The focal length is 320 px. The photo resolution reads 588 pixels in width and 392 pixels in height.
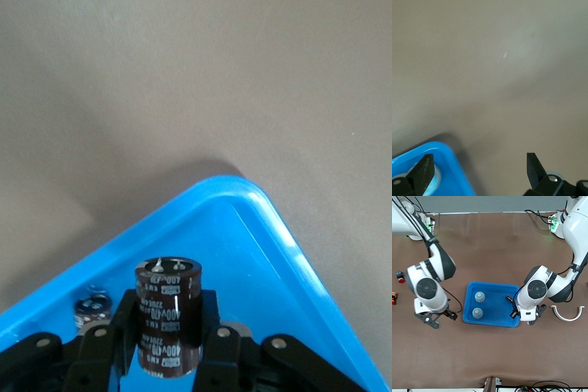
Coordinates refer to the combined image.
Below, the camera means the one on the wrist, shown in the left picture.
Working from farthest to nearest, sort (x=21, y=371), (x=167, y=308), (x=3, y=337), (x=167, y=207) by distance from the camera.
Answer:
1. (x=3, y=337)
2. (x=167, y=207)
3. (x=167, y=308)
4. (x=21, y=371)

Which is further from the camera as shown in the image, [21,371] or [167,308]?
[167,308]

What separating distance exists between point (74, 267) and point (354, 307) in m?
0.23

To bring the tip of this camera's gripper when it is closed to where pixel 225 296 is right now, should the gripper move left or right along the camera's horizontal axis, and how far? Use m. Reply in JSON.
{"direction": "right", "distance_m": 0.038}

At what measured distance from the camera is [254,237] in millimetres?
250

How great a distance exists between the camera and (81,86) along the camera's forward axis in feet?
0.72

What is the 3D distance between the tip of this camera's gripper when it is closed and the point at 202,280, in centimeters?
9.6

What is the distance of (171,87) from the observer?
22.4 centimetres

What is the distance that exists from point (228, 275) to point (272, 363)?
15.4 centimetres

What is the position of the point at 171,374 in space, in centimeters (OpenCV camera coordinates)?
(-1.0, 7.4, 13.0)

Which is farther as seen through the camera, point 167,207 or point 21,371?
point 167,207

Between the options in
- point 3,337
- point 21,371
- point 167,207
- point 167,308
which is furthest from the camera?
point 3,337

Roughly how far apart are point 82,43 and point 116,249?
14.3cm

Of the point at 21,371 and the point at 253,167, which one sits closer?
the point at 21,371

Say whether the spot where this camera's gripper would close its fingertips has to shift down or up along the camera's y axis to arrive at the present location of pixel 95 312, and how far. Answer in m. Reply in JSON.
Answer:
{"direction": "down", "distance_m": 0.022}

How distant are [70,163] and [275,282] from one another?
0.19 m

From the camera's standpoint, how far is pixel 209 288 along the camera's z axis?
25.9 centimetres

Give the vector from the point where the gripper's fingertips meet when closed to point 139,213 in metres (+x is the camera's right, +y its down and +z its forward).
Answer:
(-0.030, -0.051, 0.080)

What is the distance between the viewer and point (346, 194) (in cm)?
24.8

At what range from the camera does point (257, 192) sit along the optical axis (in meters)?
0.21

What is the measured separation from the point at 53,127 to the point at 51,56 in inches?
1.87

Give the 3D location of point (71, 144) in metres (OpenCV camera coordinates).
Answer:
(-0.091, -0.037, 0.230)

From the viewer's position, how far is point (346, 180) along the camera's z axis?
0.24 meters

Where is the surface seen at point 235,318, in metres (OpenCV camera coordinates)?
(0.034, 0.104, 0.267)

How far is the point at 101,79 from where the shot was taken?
0.22 m

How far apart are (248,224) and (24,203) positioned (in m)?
0.17

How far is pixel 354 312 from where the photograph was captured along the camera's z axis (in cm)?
27.2
